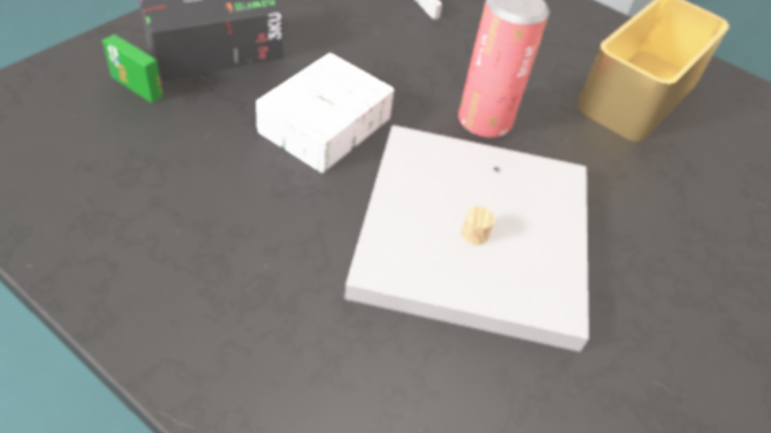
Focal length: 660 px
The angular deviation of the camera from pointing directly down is 41 deg.
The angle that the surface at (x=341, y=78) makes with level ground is 0 deg.
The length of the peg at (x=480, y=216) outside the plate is 22 millimeters.
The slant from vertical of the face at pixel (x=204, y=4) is 90 deg.
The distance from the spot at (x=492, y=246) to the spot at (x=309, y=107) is 201 millimeters.
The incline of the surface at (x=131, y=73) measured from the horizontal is 90 deg.
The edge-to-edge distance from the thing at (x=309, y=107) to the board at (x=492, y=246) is 19 millimeters.
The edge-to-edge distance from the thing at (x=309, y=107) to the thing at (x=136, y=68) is 101 millimeters.
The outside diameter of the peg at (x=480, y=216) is 23 millimeters.
